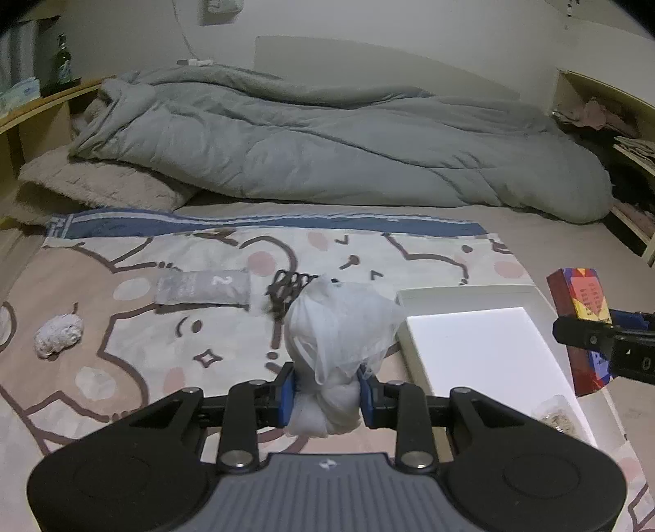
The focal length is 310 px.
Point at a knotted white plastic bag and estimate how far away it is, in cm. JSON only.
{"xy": [339, 327], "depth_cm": 12.5}
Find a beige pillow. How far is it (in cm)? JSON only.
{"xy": [94, 183], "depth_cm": 44.6}
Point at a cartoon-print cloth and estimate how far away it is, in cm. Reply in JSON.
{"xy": [137, 351], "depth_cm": 33.6}
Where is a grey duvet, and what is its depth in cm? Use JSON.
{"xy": [226, 130], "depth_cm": 59.0}
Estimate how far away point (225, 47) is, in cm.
76.5
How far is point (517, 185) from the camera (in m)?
0.73
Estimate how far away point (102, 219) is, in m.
0.46
